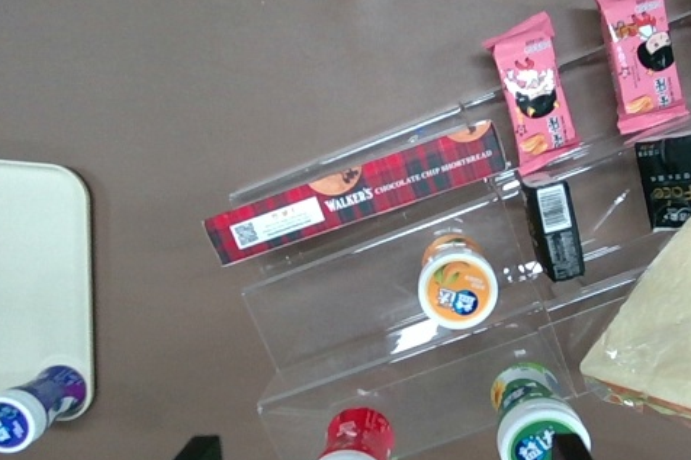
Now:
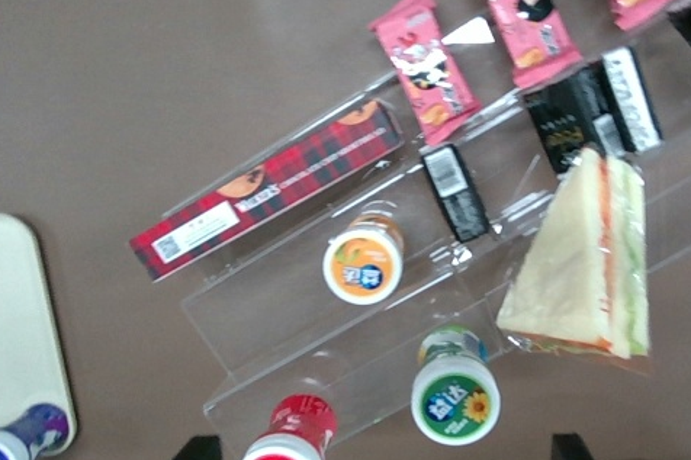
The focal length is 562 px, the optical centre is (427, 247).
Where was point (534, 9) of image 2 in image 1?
[654, 57]
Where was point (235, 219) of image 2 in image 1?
[321, 217]
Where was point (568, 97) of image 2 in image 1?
[688, 155]
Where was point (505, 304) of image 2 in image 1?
[593, 350]
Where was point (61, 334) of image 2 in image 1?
[95, 298]
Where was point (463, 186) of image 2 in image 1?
[568, 225]
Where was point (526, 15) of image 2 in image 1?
[644, 62]
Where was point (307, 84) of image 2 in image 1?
[400, 88]
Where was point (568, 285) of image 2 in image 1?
[680, 347]
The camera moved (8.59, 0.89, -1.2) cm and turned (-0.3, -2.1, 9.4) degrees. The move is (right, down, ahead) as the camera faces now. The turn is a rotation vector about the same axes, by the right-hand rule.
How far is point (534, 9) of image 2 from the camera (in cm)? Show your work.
Match in image 1: (654, 57)
Lens distortion: small
Corrected for the turn = (654, 57) rotated by (0.3, 2.1, -9.4) degrees = (644, 14)
Parallax in x = 644 - 534 = 110 px
Pixels from centre = 644 - 427 = 217 px
Depth = (focal length × move right - pixels from centre × move ahead) / parallax = (562 × 8.59 - 217 × (-1.2)) / 110 = (4827.58 - (-260.4)) / 110 = 5087.98 / 110 = 46.3 cm
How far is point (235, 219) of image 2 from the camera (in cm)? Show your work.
Match in image 1: (321, 217)
Lens distortion: small
Corrected for the turn = (321, 217) rotated by (0.3, 2.1, -9.4) degrees = (338, 230)
Parallax in x = 338 - 235 = 103 px
Pixels from centre = 338 - 427 = -89 px
Depth = (focal length × move right - pixels from centre × move ahead) / parallax = (562 × 8.59 - (-89) × (-1.2)) / 103 = (4827.58 - 106.8) / 103 = 4720.78 / 103 = 45.8 cm
